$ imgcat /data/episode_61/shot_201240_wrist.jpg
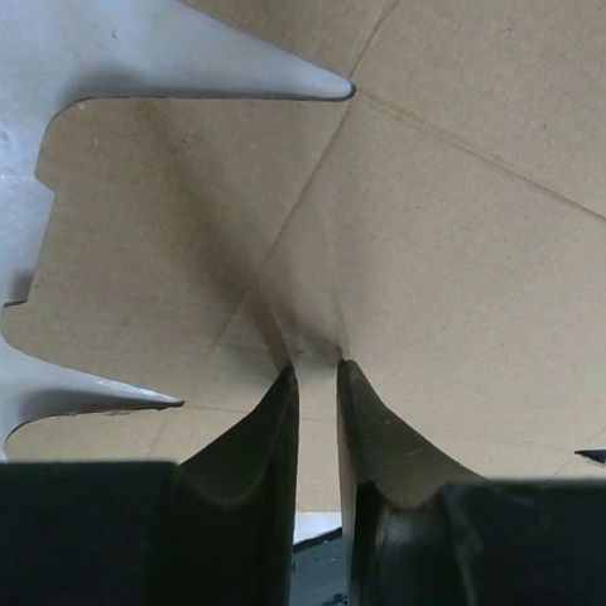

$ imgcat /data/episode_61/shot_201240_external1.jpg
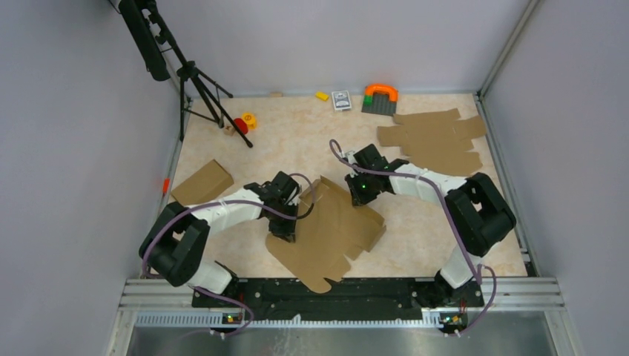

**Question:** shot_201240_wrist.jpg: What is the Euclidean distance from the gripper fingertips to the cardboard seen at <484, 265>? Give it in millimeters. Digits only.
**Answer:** 52

